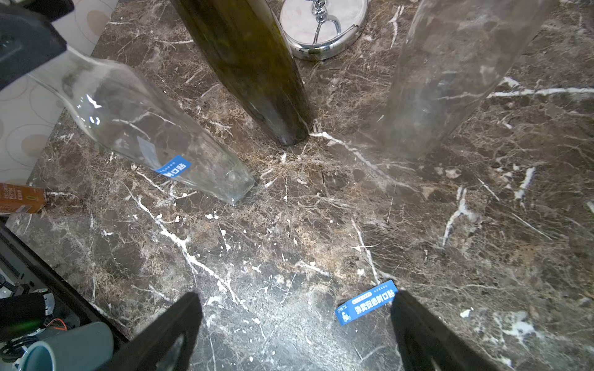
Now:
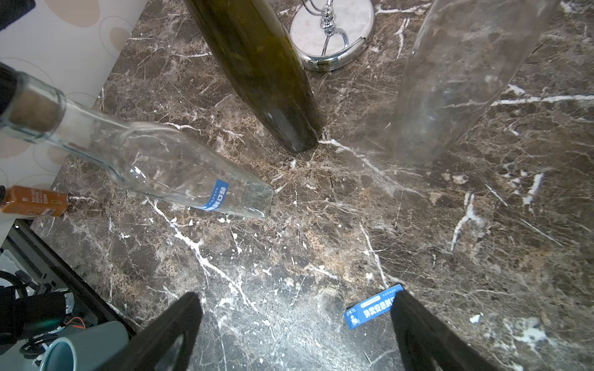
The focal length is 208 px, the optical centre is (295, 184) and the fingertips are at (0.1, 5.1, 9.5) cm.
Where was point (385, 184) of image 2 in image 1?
[377, 178]
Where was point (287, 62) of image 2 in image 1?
[275, 50]
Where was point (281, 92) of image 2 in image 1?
[269, 82]
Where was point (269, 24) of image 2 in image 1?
[255, 8]
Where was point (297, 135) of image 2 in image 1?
[287, 127]
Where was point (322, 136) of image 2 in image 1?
[313, 128]
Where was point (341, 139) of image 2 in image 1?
[333, 132]
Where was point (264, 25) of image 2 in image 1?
[250, 9]
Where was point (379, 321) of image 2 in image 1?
[370, 317]
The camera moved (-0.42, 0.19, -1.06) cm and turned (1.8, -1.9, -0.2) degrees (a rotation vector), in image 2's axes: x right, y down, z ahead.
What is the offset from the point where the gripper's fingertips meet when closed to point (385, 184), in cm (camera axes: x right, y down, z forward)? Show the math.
Match in image 1: (377, 178)
Lens distortion: small
With the camera's turn undone = (377, 178) rotated by (-1.8, 1.9, 0.2) degrees = (385, 185)
Disparity in y = 185 − 184 = 1 px, too small to triangulate
Depth ≈ 28.5 cm
Right of the camera = (x − centre x) × depth / focal length = (385 − 295) × 28.5 / 208 = 12.3 cm
Down from the camera = (y − centre y) × depth / focal length = (184 − 184) × 28.5 / 208 = 0.0 cm
From the fingertips = (right, down, depth) − fingertips = (12.3, 0.0, 28.5) − (0.1, 5.1, 9.5) = (12.2, -5.1, 19.0) cm
Would the fingertips close on that exact spot? no
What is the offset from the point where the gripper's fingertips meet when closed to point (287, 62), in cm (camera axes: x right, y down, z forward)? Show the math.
Match in image 1: (275, 50)
Lens distortion: small
With the camera's turn undone = (275, 50) rotated by (-1.8, 1.9, 0.2) degrees = (283, 59)
Disparity in x = 283 − 287 = -4 px, too small to triangulate
Depth ≈ 18.9 cm
Right of the camera ≈ -0.8 cm
Down from the camera ≈ -10.4 cm
From the fingertips = (right, down, depth) − fingertips = (-0.8, -10.4, 18.9) − (0.1, 5.1, 9.5) = (-0.9, -15.5, 9.4) cm
Would the fingertips close on that exact spot? no
